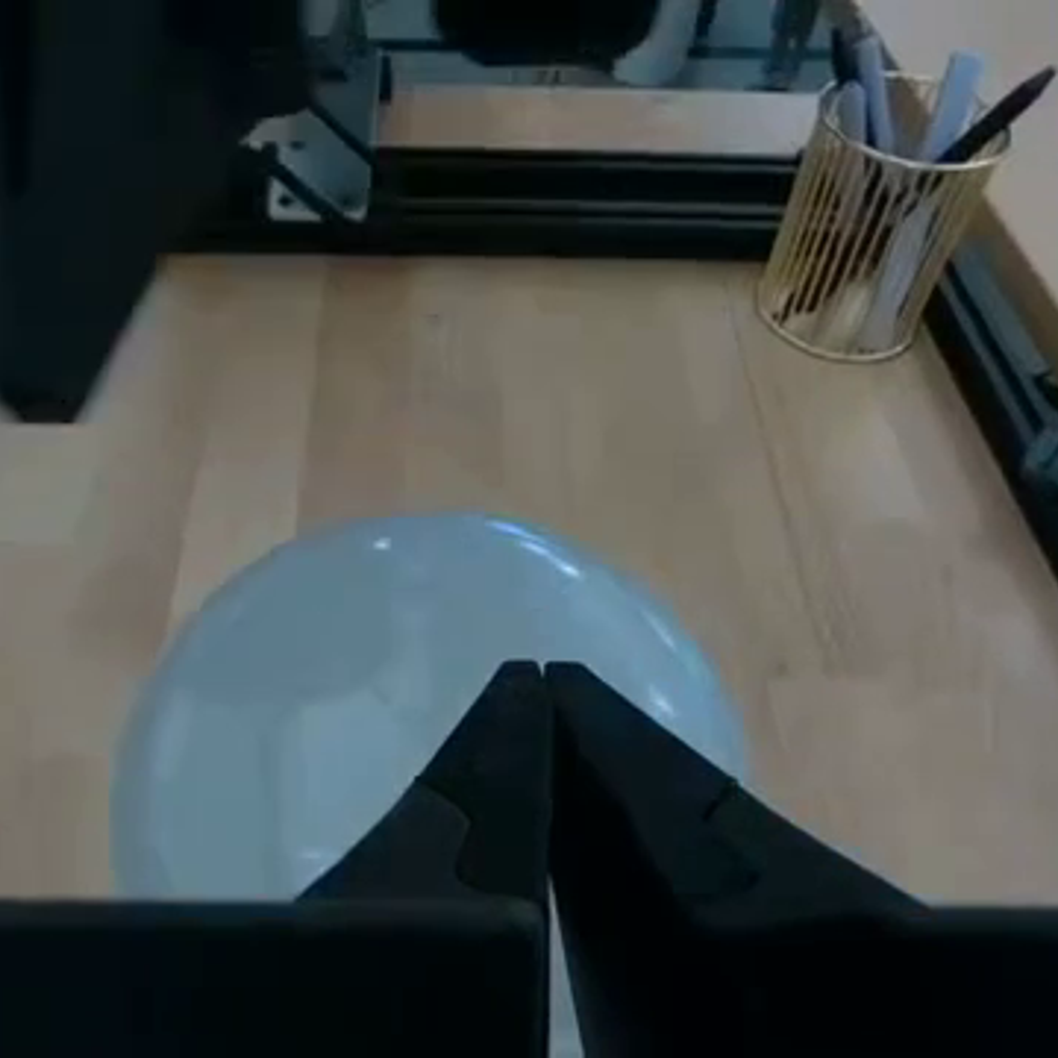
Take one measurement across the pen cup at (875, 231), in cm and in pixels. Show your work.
Physical span ≈ 7.5 cm
Edges: (788, 201), (950, 257)
Span in the image = sqrt((950 - 788)^2 + (257 - 201)^2) = 171 px
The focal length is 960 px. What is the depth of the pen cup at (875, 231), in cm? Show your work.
Distance = focal length * physical span / span in the image = 960 * 7.5 / 171 = 42.1 cm
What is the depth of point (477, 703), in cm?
9.3
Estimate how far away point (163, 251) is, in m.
0.13
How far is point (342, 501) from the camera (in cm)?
38.7
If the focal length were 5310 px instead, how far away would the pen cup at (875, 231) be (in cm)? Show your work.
Distance = focal length * physical span / span in the image = 5310 * 7.5 / 171 = 232.9 cm
